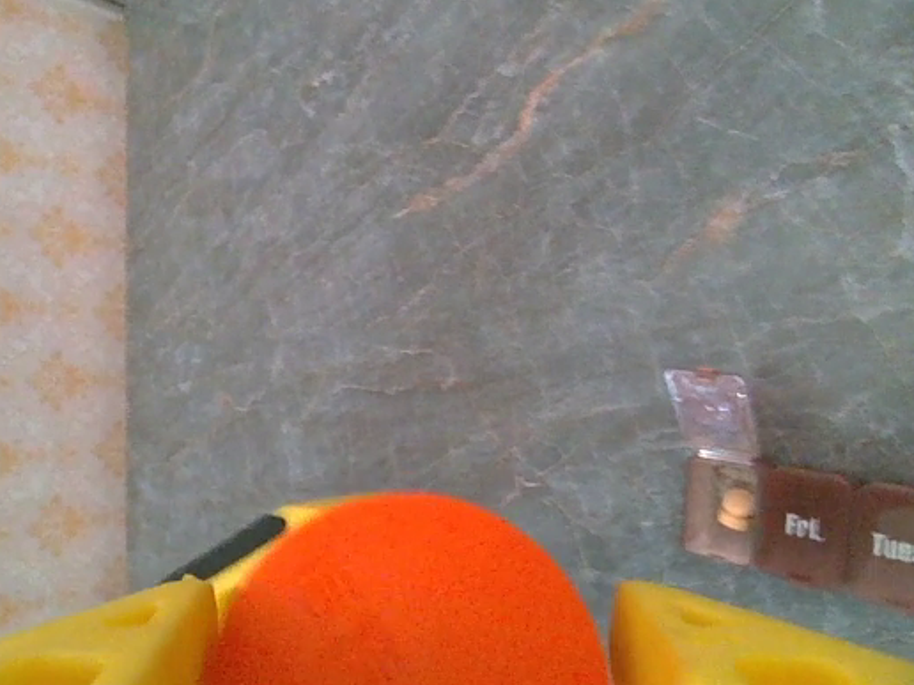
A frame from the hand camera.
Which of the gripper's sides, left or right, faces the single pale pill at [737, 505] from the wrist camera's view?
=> Right
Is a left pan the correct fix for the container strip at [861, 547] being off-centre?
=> No
